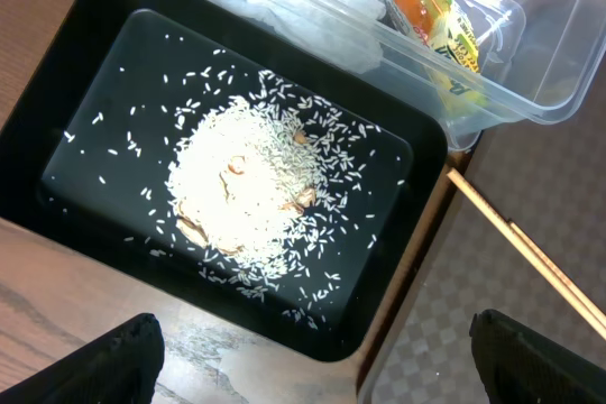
Where's the black tray at pixel 71,208 relative to the claw, left or right? Answer: I'm going with left.
Project the fingertip-to-black tray at pixel 71,208 vector onto the approach axis: how long is it? A rough figure will do. Answer: Something like 167 millimetres.
